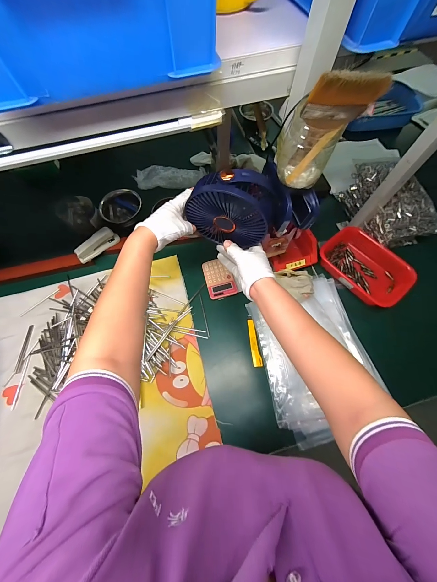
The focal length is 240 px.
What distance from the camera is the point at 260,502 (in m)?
0.25

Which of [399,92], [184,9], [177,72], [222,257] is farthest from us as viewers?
[399,92]

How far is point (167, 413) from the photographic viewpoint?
0.56m

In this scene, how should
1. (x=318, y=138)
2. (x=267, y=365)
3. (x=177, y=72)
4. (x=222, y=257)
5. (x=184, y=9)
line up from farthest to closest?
(x=267, y=365)
(x=222, y=257)
(x=318, y=138)
(x=177, y=72)
(x=184, y=9)

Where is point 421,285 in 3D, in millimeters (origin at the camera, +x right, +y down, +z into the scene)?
(920, -33, 1133)

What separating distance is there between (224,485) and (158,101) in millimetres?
430

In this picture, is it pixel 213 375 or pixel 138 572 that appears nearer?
pixel 138 572

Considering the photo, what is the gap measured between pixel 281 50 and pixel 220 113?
0.09 metres

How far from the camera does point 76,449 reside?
0.662 feet

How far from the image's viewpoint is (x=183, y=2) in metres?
0.19

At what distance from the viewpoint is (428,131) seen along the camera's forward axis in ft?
1.44

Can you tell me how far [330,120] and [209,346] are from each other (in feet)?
1.66

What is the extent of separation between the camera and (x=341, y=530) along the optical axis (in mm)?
215

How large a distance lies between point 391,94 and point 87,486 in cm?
143.7

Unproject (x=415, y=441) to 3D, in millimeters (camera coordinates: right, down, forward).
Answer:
(187, 142, 248)

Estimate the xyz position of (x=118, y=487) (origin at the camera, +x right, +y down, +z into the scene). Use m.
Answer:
(-0.076, 0.147, 0.189)

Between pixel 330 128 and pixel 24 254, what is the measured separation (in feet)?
2.93

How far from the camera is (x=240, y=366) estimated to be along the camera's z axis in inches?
23.49

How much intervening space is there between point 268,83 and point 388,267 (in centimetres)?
58.8

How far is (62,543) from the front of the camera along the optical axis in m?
0.15

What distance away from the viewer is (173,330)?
0.62m

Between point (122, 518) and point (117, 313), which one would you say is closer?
point (122, 518)

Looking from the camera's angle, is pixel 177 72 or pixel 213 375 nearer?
pixel 177 72
